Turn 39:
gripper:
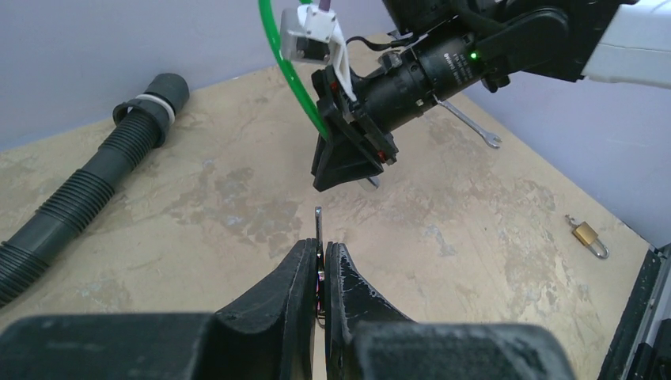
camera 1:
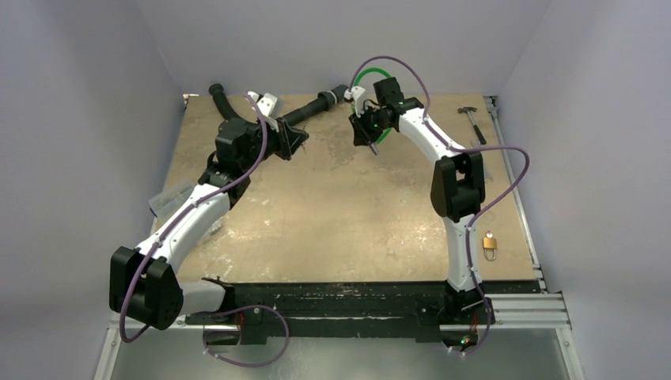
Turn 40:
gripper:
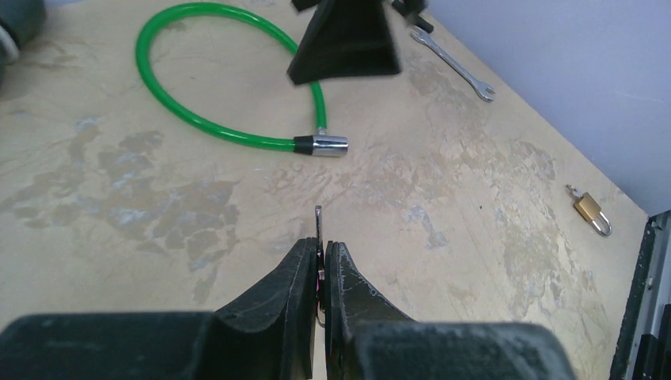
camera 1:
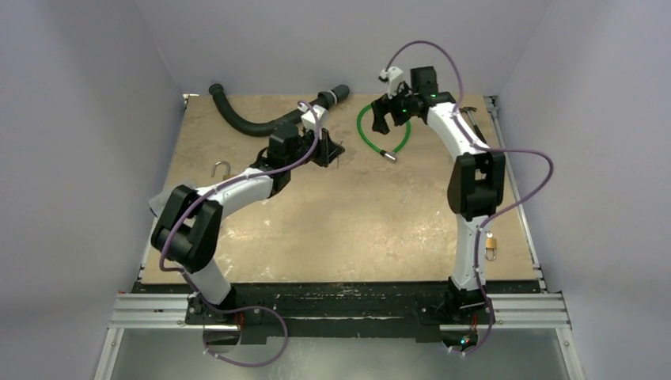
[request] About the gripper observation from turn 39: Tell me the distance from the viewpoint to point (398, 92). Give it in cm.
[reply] about 29.3 centimeters
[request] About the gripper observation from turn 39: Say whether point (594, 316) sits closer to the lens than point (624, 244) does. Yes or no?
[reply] yes
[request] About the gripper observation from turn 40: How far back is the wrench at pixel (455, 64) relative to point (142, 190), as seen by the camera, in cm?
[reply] about 24.7 centimeters
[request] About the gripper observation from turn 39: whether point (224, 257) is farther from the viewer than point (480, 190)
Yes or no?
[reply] no
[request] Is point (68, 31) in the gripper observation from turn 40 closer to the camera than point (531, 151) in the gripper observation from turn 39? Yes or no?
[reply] yes
